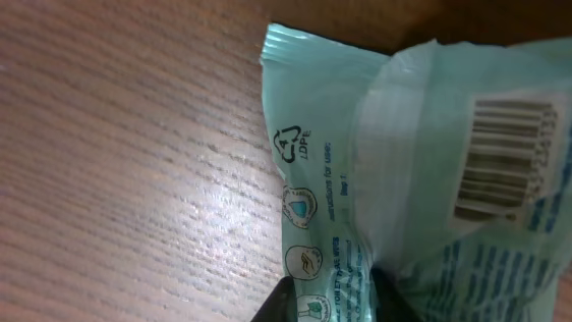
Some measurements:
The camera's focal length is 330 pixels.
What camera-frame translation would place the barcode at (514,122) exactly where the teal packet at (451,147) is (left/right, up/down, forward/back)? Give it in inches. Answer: left by 0.6 inches, down by 0.2 inches and forward by 0.1 inches
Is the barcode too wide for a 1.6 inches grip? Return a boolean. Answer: false
